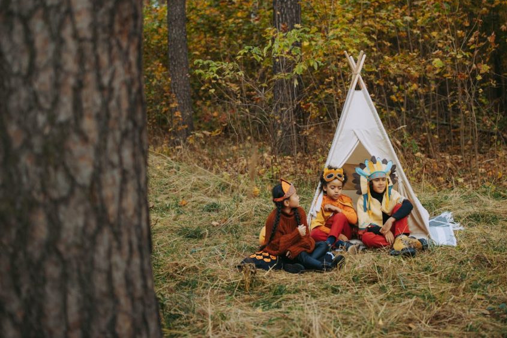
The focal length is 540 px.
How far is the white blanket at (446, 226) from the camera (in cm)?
468.8
